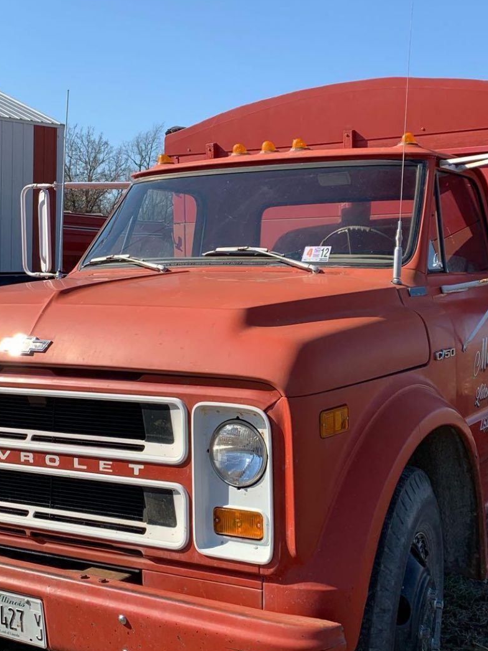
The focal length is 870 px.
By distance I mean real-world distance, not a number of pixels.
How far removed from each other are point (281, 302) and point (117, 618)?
3.38 feet

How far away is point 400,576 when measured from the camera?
2.72 meters

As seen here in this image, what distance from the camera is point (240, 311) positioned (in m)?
2.54

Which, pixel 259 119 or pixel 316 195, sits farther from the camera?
pixel 259 119

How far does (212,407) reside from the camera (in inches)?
94.4

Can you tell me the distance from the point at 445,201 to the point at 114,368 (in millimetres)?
1992

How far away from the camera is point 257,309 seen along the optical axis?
257 centimetres

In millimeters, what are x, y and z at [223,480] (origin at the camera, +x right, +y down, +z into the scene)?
(-56, 428, 2416)

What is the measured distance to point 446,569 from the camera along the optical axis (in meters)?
3.66

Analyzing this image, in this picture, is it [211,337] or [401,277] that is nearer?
[211,337]

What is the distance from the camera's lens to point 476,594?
4561 millimetres

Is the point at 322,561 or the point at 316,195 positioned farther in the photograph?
the point at 316,195

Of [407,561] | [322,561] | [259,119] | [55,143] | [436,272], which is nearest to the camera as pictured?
[322,561]

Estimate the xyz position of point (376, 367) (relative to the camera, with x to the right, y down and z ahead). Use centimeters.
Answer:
(42, 13, 277)

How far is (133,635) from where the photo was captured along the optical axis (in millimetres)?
2395

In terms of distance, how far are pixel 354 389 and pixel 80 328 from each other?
0.85 meters

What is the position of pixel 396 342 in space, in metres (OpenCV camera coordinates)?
(0.52, 0.06, 2.96)

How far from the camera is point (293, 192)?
3.87 meters

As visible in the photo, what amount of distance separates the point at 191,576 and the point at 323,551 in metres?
0.39

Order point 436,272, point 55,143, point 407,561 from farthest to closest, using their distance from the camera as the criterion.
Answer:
point 55,143 → point 436,272 → point 407,561

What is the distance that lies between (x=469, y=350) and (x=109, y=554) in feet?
6.18

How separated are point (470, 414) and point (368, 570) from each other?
1.53m

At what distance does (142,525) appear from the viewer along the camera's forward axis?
256 centimetres
